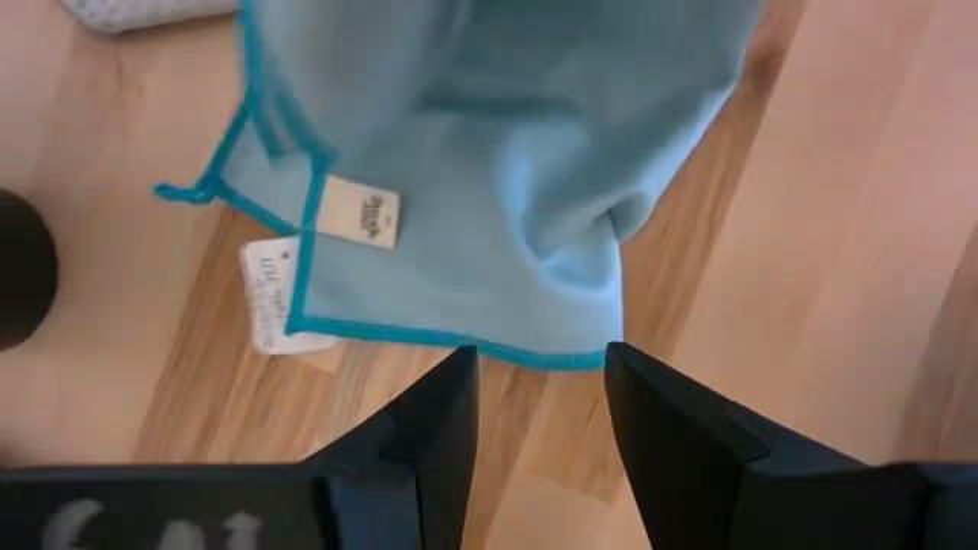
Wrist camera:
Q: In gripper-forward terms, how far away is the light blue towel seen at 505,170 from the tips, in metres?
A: Around 0.103 metres.
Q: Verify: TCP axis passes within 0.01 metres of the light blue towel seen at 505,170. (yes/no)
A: No.
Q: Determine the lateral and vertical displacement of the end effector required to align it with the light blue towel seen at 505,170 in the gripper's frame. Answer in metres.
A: 0.006 metres left; 0.029 metres up.
